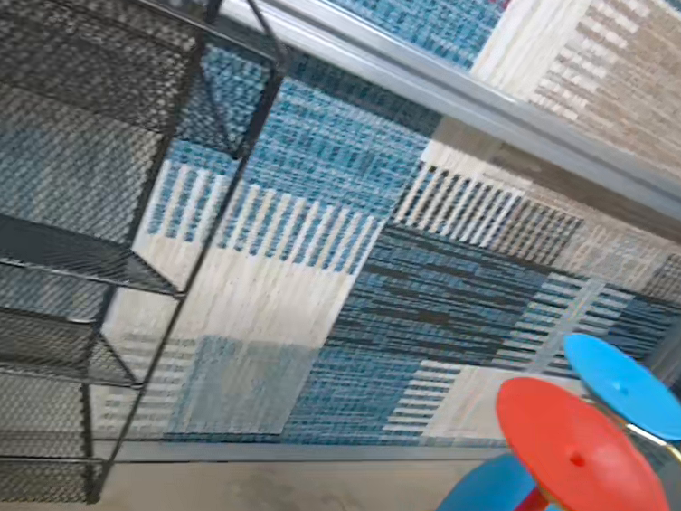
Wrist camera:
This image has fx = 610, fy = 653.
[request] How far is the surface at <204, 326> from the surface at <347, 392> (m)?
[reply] Approx. 0.201 metres
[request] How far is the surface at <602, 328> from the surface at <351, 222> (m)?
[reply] Approx. 0.450 metres
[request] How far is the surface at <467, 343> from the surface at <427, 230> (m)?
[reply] Approx. 0.183 metres
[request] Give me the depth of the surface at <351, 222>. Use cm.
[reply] Approx. 55.3 centimetres
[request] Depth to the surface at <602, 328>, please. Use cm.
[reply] Approx. 81.9 centimetres
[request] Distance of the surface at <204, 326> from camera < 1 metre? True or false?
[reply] True
